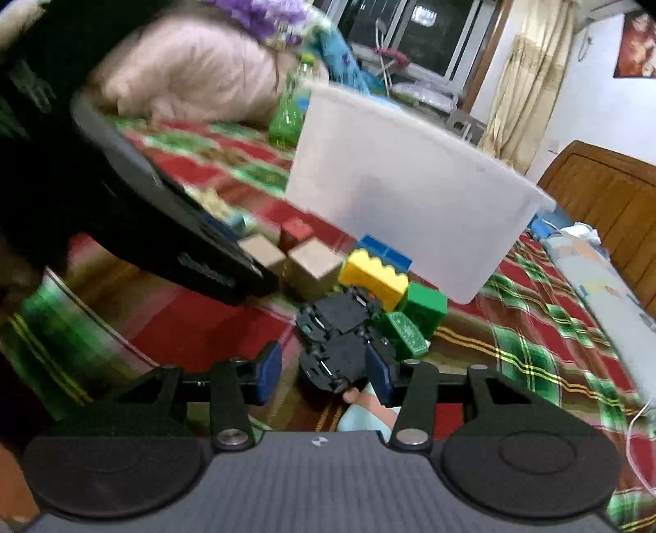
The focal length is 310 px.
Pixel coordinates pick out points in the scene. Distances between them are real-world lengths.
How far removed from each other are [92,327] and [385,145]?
267mm

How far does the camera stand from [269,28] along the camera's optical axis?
1.624ft

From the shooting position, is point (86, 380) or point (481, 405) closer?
point (481, 405)

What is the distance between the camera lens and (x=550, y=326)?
0.320m

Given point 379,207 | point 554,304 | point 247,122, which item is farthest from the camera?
point 247,122

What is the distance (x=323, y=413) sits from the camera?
15.2 centimetres

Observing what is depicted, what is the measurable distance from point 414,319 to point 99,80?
2.354 ft

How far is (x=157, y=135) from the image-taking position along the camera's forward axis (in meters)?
0.396

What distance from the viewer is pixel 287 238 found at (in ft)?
0.798

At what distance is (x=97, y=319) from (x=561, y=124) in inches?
93.32

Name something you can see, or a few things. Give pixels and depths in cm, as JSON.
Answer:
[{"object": "light blue toy", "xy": [365, 414], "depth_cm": 15.0}]

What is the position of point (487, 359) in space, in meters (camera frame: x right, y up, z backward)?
(0.131, -0.068, -0.214)

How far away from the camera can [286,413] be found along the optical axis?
0.480ft

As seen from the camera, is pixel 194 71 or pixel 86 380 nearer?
pixel 86 380

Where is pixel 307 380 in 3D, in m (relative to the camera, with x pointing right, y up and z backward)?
(-0.009, -0.060, -0.166)

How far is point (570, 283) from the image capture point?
0.519 meters

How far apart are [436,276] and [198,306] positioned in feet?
0.723

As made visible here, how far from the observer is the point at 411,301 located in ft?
0.666
